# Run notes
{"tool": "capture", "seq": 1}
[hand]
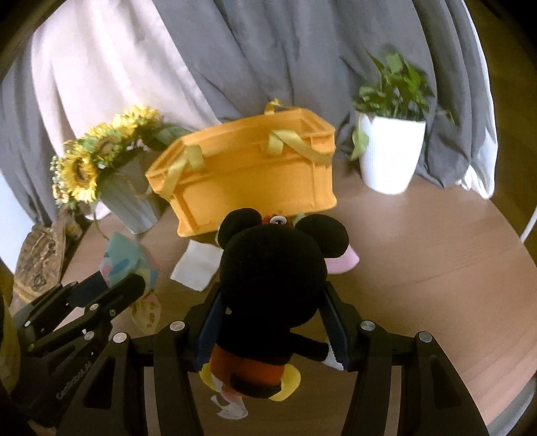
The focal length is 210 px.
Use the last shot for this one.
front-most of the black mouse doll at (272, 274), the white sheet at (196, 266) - the black mouse doll
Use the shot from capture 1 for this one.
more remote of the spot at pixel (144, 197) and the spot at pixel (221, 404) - the spot at pixel (144, 197)
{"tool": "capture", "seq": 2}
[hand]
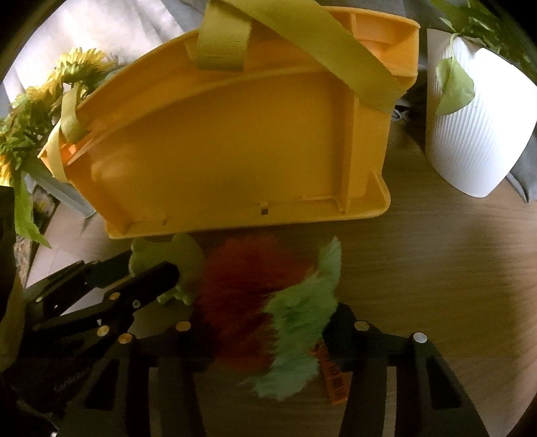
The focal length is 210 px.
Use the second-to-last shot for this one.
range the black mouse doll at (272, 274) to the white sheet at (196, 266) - 24 cm
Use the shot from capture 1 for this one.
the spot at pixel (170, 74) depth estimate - 32 cm
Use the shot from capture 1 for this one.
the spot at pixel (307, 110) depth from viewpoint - 36 cm
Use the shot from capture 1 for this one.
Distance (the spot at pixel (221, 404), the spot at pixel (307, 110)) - 49 cm
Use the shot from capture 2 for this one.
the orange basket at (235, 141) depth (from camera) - 11 cm
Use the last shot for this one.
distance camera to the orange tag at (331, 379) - 9 cm
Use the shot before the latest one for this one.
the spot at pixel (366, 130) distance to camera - 29 cm
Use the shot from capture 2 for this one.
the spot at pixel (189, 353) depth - 6 cm
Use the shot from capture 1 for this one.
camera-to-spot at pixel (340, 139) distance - 44 cm
